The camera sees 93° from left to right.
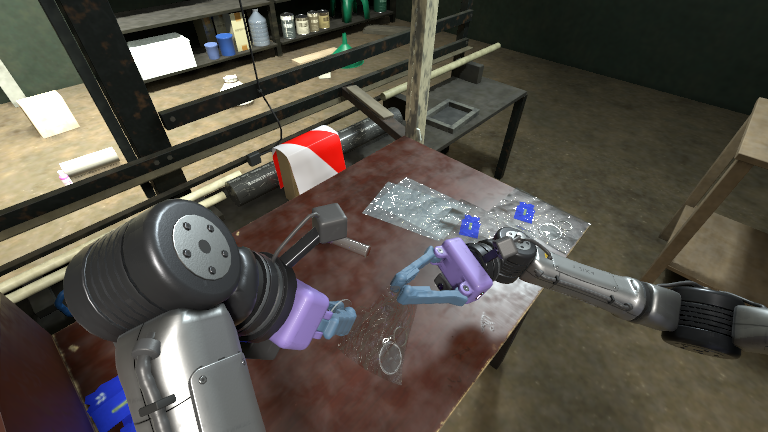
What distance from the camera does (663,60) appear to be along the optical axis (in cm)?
293.8

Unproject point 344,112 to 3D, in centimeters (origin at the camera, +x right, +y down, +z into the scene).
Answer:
(-15.6, -40.8, 143.4)

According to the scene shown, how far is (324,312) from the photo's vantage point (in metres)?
0.295

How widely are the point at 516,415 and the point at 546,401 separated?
0.120 metres

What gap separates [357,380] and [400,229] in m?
0.335

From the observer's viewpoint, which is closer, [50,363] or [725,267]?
[50,363]

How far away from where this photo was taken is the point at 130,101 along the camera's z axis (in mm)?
890

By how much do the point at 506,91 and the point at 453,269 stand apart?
58.35 inches

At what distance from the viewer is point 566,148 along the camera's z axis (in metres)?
2.360

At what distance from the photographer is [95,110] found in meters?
2.620

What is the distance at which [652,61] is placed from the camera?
2989 millimetres

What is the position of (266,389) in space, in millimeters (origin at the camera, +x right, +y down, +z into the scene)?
(-175, 258, 541)

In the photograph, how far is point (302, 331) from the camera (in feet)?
0.915

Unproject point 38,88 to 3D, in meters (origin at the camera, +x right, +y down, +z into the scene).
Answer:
(-2.633, -0.972, 2.772)

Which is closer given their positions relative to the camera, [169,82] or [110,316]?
[110,316]

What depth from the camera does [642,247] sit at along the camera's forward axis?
5.664 feet

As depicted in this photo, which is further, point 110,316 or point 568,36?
point 568,36

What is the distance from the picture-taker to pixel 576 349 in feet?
4.402

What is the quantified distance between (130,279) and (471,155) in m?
2.240

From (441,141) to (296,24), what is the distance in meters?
2.858

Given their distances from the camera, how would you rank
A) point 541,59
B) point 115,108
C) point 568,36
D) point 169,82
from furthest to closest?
point 541,59 → point 568,36 → point 169,82 → point 115,108

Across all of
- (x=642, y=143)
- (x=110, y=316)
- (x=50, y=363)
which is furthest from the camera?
(x=642, y=143)

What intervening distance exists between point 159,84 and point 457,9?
3.011 m
